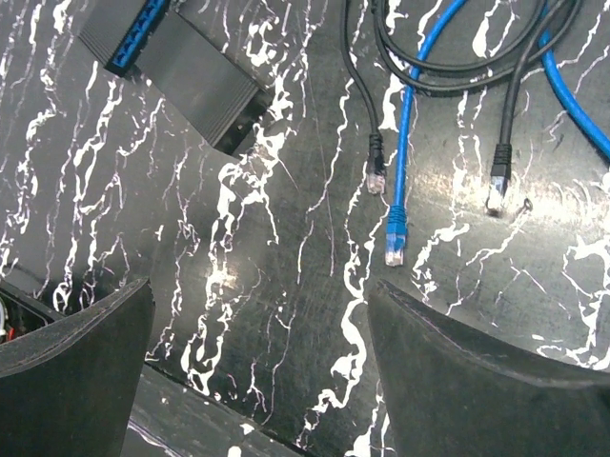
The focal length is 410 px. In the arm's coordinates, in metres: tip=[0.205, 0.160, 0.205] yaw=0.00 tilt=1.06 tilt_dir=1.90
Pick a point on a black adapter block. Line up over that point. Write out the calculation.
Black adapter block: at (217, 97)
Going straight down, the gripper lands at: (376, 276)
Error right in the picture: about -0.127 m
Error up in the picture: about 0.158 m
Picture right, in the arm's axes = (cos(yaw), sin(yaw)) = (cos(0.00), sin(0.00)) = (1.000, 0.000)
Picture up, in the arm's axes = (-sin(yaw), cos(yaw)) = (0.000, 1.000)
Move = error right * picture right + error up * picture up = -0.127 * (1.000, 0.000) + 0.158 * (0.000, 1.000) = (-0.127, 0.158) m
Goal = tip + move = (0.205, 0.160) + (-0.127, 0.158) = (0.078, 0.318) m
Length of the move = sqrt((-0.127)^2 + 0.158^2) = 0.203 m
Already lined up (within 0.02 m)? 0.203 >= 0.02, so no
